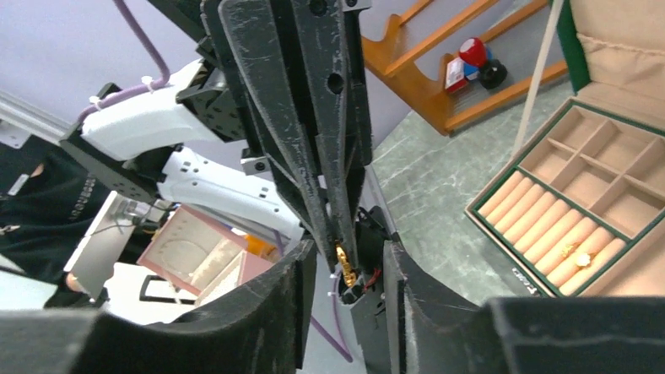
**If the robot grabbed at the view's centre and missed the green jewelry box at pixel (595,208), on which side of the green jewelry box at pixel (595,208) did that attempt land, right or left?
A. left B. right**
A.

**Should a centred tool travel towards or away from the left side of the frame to grab the green jewelry box at pixel (595,208)?
A. away from B. towards**
A.

**From the camera's view, if a tape measure were pulled out from the lid at pixel (637,42) to reach the gripper, which way would it extend, left or right?
A. left B. right**
A.

